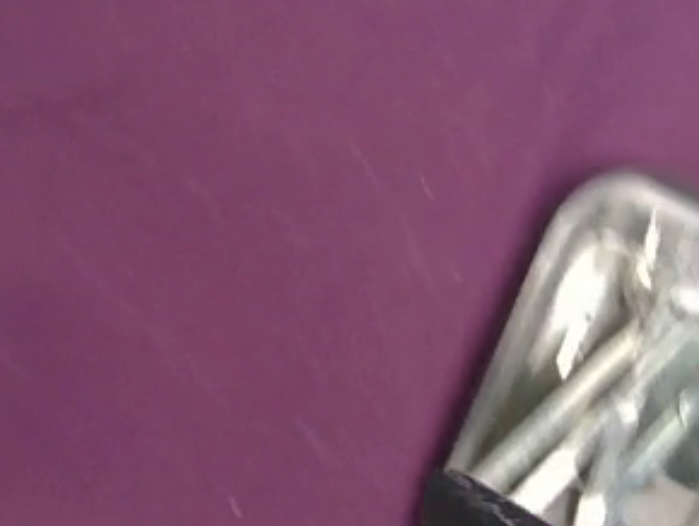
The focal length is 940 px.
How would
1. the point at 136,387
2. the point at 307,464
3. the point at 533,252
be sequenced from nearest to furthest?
the point at 136,387 → the point at 307,464 → the point at 533,252

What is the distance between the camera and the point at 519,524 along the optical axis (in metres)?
0.118

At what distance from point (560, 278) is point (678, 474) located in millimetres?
99

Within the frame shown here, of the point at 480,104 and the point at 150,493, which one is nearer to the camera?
the point at 150,493

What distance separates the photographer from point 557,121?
32.9 centimetres

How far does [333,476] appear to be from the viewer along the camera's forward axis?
1.029ft

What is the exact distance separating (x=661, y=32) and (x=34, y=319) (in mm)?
230

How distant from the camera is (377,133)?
11.88 inches

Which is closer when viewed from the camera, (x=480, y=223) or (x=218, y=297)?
(x=218, y=297)

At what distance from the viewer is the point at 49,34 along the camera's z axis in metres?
0.255

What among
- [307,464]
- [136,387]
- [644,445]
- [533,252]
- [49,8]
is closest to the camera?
[49,8]

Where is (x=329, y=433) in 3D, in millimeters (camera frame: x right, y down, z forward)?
(-7, 56, 311)

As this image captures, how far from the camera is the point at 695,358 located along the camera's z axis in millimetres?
368

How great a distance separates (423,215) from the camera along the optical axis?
12.32 inches

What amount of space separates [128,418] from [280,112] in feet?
0.341

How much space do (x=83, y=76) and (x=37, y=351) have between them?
0.263 ft

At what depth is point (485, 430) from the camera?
1.096ft

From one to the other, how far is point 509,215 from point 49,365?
0.159 meters

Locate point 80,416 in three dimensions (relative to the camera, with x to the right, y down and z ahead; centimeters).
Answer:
(-8.1, 4.6, 27.4)

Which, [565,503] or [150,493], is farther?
[565,503]

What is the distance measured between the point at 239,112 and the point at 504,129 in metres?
0.091

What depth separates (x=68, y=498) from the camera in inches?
10.86

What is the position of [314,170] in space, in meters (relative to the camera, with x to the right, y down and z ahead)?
(-0.011, -0.028, 0.295)
